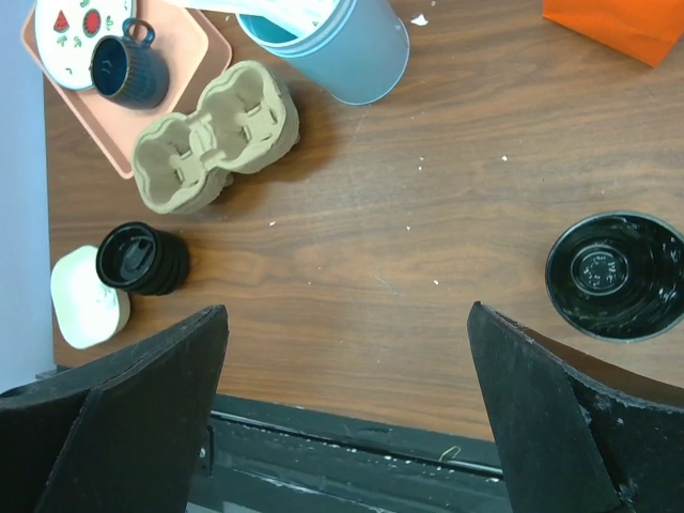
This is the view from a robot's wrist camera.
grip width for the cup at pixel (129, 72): 4 in
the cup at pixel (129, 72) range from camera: 20 in
